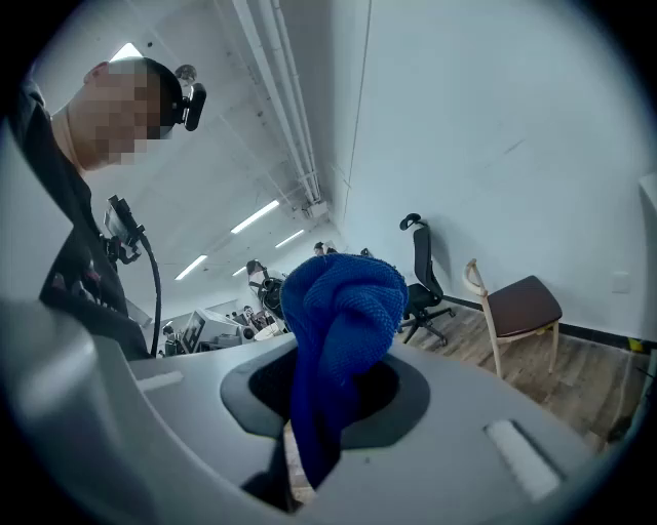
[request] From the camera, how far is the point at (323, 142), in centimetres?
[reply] approx. 224.0 cm
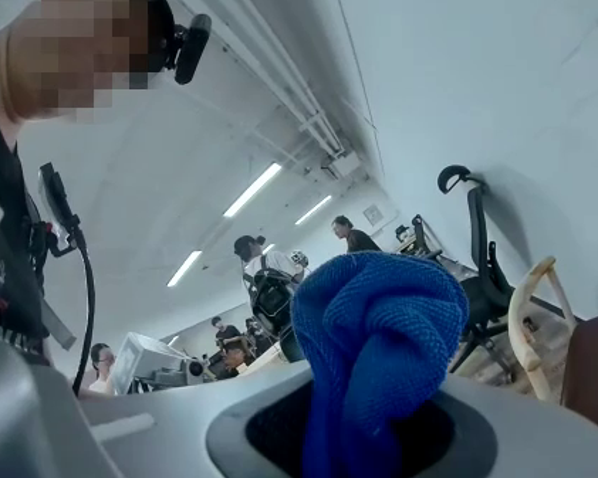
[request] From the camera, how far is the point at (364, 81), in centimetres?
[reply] approx. 151.2 cm
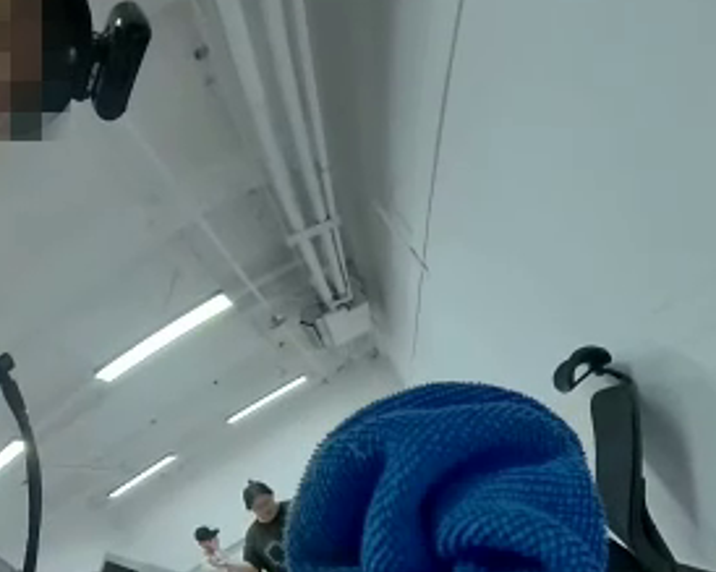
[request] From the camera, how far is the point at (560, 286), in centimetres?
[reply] approx. 128.8 cm
